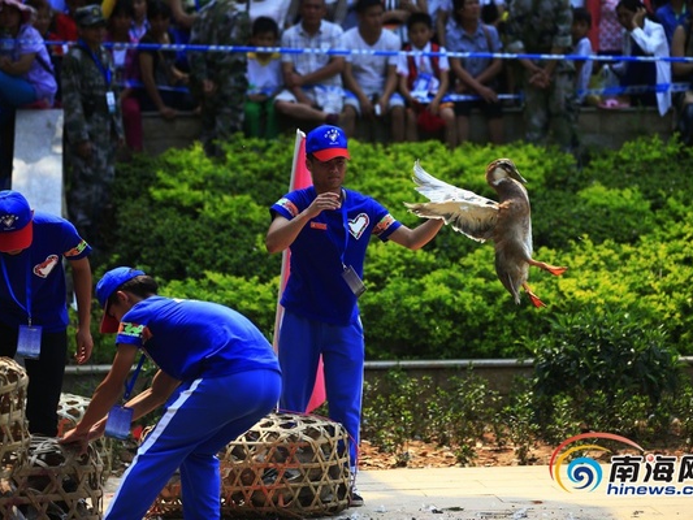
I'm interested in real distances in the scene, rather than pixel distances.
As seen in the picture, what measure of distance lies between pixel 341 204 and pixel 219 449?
182cm

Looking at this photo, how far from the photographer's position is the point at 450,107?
14.4 meters

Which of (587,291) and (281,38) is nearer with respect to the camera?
(587,291)

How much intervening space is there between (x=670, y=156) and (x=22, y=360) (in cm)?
873

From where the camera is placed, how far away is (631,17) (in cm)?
1482

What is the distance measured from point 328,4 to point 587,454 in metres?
7.85

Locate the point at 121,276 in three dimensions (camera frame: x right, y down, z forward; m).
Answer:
(-1.00, 0.07, 5.97)

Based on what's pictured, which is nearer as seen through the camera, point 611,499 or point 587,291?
point 611,499

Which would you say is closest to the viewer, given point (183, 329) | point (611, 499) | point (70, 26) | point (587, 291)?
point (183, 329)

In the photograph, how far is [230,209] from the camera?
40.9ft

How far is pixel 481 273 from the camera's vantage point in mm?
11312

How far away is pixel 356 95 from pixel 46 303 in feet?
25.5

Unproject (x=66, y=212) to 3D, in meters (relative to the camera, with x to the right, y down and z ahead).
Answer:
(-2.59, -0.44, 12.42)

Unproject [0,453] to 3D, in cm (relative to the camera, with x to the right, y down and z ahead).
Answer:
(-153, 86, 596)

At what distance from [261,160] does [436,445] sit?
511 cm

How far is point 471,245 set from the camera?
39.5 ft

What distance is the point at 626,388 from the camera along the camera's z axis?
9030 mm

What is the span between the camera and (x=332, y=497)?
22.9 feet

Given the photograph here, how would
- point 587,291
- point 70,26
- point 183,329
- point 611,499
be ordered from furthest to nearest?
point 70,26 > point 587,291 > point 611,499 > point 183,329

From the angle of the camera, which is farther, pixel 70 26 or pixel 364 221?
pixel 70 26

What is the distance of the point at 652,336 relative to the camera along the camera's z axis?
363 inches

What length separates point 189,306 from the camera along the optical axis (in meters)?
5.87

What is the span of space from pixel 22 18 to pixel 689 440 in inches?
294
